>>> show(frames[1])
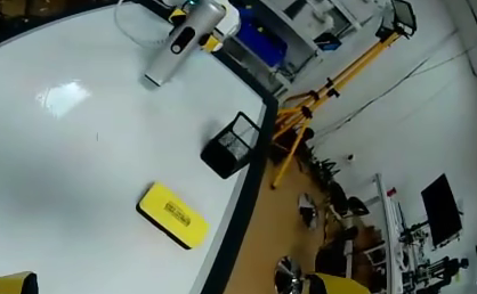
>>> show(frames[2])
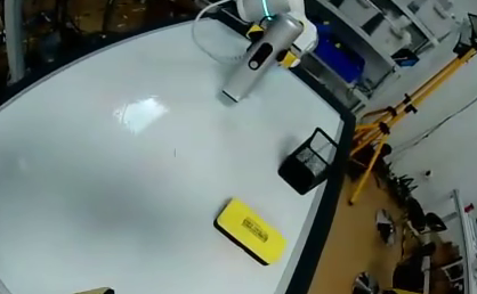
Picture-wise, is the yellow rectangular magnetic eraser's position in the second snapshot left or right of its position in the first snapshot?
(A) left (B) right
(B) right

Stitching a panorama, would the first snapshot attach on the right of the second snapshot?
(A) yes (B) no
(A) yes

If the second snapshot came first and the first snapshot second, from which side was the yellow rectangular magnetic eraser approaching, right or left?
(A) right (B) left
(A) right

